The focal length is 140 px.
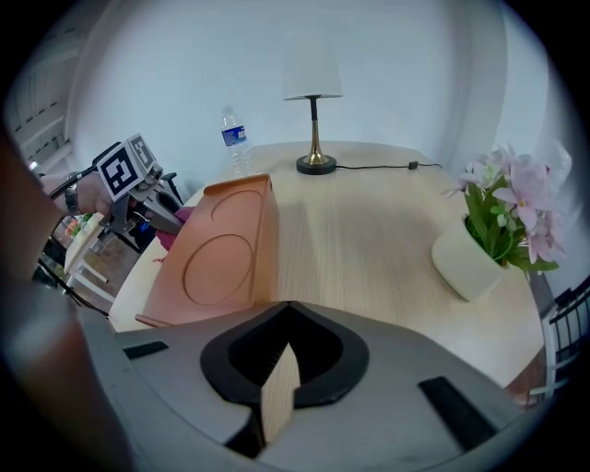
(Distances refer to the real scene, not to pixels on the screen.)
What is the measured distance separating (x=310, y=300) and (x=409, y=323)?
13.3 cm

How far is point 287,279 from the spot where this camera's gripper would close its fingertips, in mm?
82

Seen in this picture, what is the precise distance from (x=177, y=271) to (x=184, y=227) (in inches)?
2.99

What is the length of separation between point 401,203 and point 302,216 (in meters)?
0.236

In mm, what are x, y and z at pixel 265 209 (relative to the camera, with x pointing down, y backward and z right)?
(-31, -177, -36)

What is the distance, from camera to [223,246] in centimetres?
14.7

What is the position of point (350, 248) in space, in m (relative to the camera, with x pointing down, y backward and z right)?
(0.023, -0.210, 0.093)

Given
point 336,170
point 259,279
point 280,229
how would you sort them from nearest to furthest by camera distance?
point 259,279
point 280,229
point 336,170

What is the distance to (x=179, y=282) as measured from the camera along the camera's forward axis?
12.6 cm

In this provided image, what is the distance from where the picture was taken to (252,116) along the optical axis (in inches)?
25.59

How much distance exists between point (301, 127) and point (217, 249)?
813 millimetres

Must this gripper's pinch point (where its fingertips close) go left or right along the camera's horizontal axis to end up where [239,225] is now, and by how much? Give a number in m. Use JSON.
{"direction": "left", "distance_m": 0.058}

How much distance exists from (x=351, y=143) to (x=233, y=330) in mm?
849

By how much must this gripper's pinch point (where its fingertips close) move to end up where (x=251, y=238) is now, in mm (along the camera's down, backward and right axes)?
(-48, -43, -39)

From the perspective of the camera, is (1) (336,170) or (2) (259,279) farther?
(1) (336,170)

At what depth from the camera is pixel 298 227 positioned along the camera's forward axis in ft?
0.836

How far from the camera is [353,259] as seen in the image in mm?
197

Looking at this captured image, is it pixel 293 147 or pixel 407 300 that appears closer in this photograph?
pixel 407 300

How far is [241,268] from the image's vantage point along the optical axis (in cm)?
13.1

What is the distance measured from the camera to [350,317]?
0.079 metres

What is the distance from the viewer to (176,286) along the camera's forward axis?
0.124 metres

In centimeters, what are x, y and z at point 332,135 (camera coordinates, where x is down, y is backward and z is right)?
(-54.9, -66.1, 22.1)

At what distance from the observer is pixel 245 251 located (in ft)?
0.463

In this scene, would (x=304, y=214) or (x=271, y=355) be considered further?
(x=304, y=214)

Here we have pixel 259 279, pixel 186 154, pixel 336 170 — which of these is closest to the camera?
pixel 259 279

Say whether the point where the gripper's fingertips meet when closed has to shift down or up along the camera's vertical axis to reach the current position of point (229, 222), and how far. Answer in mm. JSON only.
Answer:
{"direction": "up", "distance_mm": 67}
